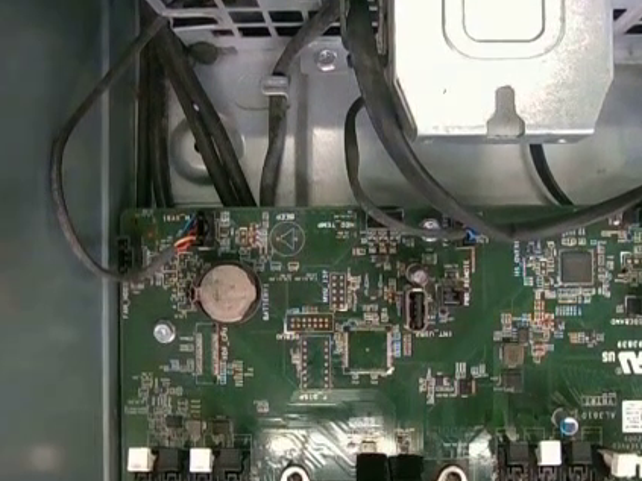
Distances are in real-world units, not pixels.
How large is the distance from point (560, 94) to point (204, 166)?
0.464ft

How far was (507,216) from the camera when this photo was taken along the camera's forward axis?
0.208 m

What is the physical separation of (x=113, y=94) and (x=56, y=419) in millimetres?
110

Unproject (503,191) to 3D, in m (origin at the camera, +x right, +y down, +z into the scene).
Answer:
(0.068, -0.018, 0.222)

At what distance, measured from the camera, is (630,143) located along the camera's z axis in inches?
8.64

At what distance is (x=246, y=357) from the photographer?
0.215 m

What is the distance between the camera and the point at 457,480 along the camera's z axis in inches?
8.21

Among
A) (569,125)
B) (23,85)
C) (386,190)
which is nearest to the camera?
(569,125)

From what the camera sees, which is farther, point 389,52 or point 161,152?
point 161,152

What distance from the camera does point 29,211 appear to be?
0.552 ft

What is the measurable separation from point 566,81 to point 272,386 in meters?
0.141

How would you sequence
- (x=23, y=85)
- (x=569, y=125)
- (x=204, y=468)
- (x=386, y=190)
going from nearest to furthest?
1. (x=569, y=125)
2. (x=23, y=85)
3. (x=204, y=468)
4. (x=386, y=190)

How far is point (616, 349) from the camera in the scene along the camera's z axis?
0.206m

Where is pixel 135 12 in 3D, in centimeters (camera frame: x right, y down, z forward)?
(-6.7, -8.3, 22.3)

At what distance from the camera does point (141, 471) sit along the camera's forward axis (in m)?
0.200

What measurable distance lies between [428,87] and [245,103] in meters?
0.119

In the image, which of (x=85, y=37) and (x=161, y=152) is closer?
(x=85, y=37)

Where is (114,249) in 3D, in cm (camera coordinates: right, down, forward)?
(-7.2, 0.3, 21.4)

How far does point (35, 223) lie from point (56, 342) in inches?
1.43

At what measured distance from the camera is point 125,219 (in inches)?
8.59

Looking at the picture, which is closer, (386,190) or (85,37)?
(85,37)

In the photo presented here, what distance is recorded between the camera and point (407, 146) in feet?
0.489

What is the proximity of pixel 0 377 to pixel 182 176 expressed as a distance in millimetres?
103
